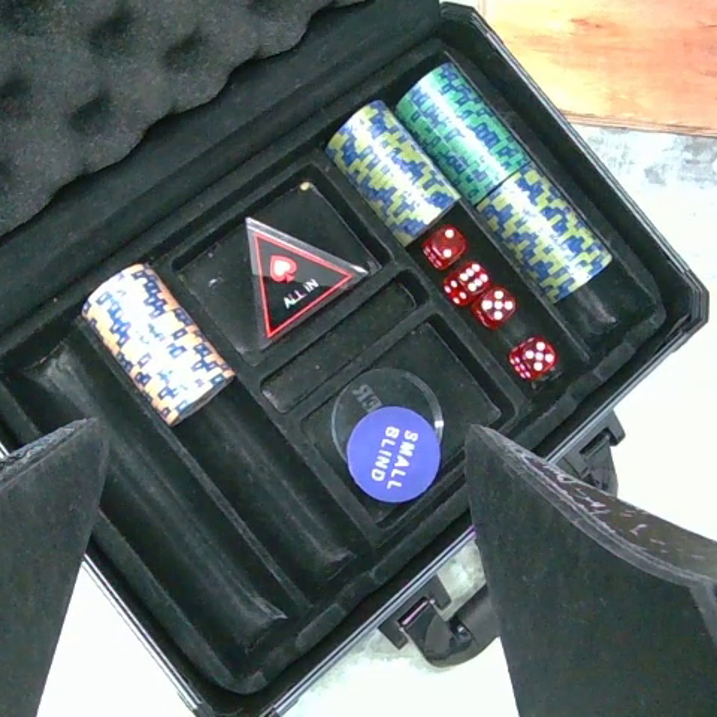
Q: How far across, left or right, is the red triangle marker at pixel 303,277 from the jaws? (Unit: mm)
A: 2 mm to the right
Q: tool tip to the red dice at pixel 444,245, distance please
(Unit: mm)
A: About 221 mm
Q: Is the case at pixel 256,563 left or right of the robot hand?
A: Left
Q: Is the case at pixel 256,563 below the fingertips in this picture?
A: Yes
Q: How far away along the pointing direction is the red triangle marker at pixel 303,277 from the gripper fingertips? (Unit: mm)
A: About 168 mm
